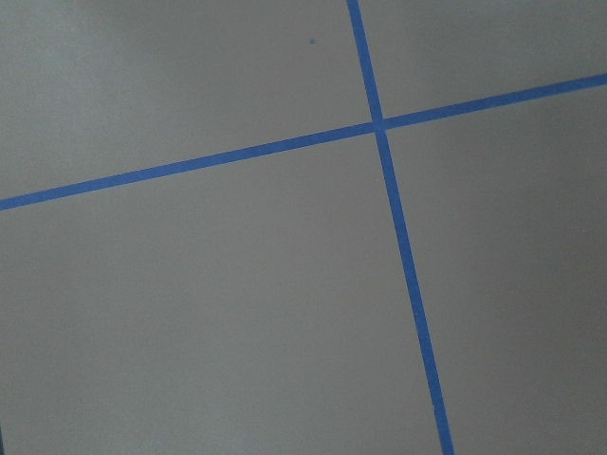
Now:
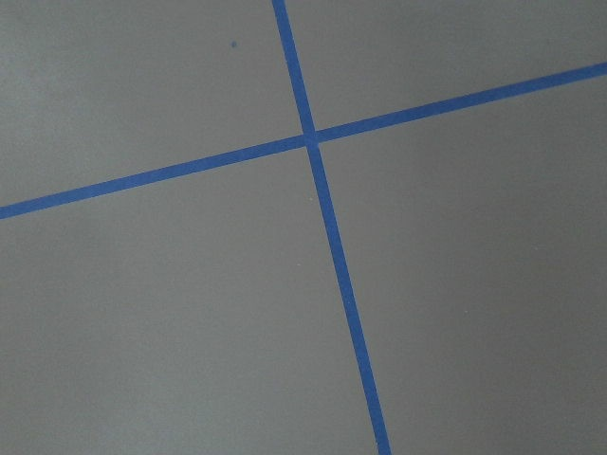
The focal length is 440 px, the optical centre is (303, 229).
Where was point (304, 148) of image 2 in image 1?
[373, 134]
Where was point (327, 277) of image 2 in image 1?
[391, 252]
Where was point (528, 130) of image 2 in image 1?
[578, 123]
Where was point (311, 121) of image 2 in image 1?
[380, 110]
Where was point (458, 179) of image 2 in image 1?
[513, 166]
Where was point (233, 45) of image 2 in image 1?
[312, 41]
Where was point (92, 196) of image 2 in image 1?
[179, 172]
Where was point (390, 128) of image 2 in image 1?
[451, 118]
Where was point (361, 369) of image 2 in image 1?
[420, 338]
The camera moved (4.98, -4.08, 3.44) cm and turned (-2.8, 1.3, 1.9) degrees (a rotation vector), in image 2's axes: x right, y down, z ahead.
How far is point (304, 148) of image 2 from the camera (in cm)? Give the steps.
Match in image 1: (373, 134)
Lens distortion: small
With the camera's turn undone = (373, 134) rotated by (2.8, -1.3, -1.9) degrees = (360, 109)
Shift in x = 360 - 304 = 56 px
Pixels from centre = 360 - 303 = 57 px
Depth = (focal length * move right - pixels from centre * move ahead) / shift = (440 * 4.98 - 57 * 3.44) / 56 = (2191.2 - 196.08) / 56 = 1995.12 / 56 = 35.6 cm
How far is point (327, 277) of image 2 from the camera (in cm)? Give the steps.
Match in image 1: (391, 252)
Lens distortion: small
With the camera's turn undone = (391, 252) rotated by (2.8, -1.3, -1.9) degrees = (381, 228)
Shift in x = 381 - 327 = 54 px
Pixels from centre = 381 - 303 = 78 px
Depth = (focal length * move right - pixels from centre * move ahead) / shift = (440 * 4.98 - 78 * 3.44) / 54 = (2191.2 - 268.32) / 54 = 1922.88 / 54 = 35.6 cm
